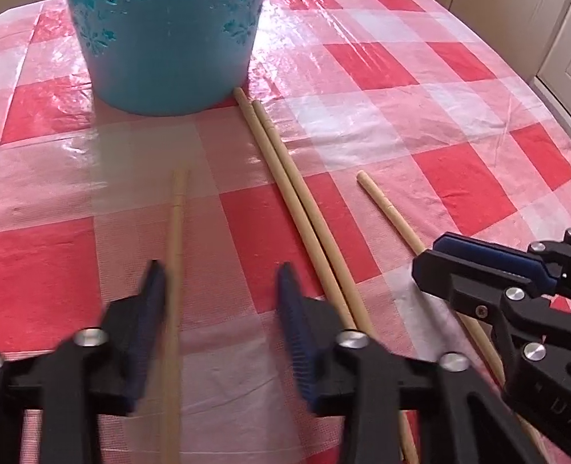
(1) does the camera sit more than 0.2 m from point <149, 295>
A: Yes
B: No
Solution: B
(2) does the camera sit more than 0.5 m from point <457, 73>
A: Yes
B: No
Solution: B
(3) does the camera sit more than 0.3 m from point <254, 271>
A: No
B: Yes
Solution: A
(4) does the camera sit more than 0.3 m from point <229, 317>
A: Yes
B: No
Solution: B
